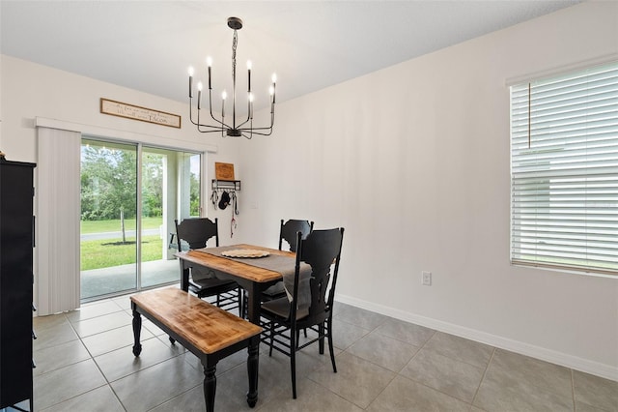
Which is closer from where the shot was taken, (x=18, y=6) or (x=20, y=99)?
(x=18, y=6)

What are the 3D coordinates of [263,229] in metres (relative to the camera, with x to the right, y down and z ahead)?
(-0.72, 0.37, 4.48)

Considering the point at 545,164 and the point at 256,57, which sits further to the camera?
the point at 256,57

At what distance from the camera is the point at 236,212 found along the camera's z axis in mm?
4875

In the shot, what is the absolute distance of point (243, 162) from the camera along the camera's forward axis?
482 cm

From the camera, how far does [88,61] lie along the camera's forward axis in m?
2.95

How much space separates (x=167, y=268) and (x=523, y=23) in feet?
16.3

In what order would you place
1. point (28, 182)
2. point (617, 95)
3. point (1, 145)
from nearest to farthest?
1. point (28, 182)
2. point (617, 95)
3. point (1, 145)

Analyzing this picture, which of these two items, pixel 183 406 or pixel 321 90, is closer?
pixel 183 406

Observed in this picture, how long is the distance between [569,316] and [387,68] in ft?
9.01

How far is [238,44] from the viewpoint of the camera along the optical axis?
2617 millimetres

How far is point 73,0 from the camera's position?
2.06 metres

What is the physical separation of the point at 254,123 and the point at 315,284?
11.6 ft

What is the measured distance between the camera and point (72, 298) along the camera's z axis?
10.4 feet

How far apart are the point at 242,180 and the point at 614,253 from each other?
4409 mm

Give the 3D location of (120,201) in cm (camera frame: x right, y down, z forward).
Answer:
(-248, -6, 373)

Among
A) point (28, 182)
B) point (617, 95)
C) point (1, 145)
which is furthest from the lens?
point (1, 145)

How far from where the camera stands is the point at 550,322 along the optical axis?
86.7 inches

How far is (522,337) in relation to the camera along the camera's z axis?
2314mm

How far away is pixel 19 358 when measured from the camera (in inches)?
59.6

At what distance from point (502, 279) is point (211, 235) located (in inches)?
111

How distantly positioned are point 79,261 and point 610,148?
505cm

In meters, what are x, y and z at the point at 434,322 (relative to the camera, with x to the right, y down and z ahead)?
(1.22, 1.14, 2.78)
